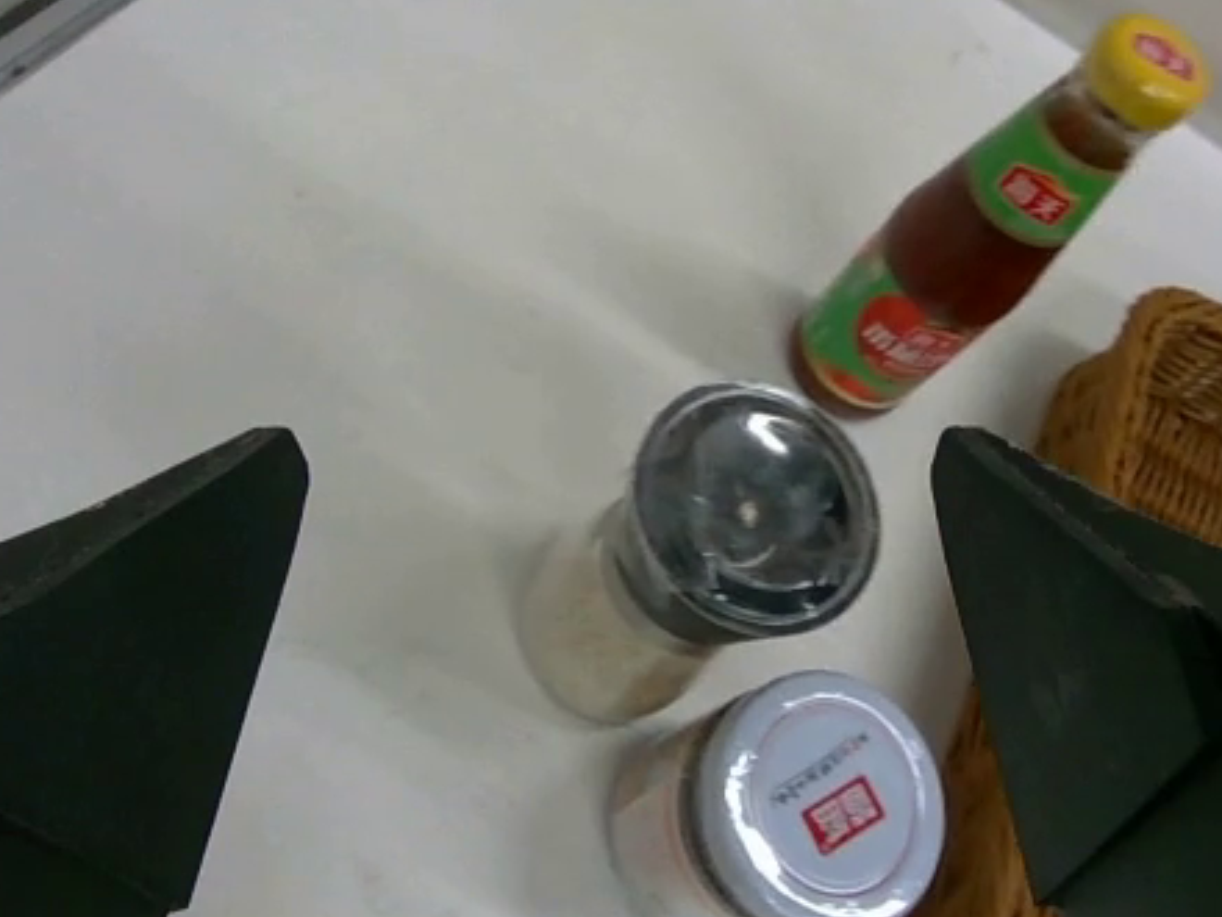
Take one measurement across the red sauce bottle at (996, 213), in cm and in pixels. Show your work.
Physical span ≈ 4.4 cm
Edges: (948, 165), (1048, 265)
Apparent span = √((1048 - 948)² + (265 - 165)²) = 141 px
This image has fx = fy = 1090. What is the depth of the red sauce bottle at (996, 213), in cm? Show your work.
Depth = focal length · physical span / apparent span = 1090 · 4.4 / 141 = 34.0 cm
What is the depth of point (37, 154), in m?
0.38
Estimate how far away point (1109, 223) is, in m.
0.54
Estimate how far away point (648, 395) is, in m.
0.41
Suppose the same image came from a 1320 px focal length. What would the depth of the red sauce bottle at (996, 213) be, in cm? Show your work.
Depth = focal length · physical span / apparent span = 1320 · 4.4 / 141 = 41.2 cm
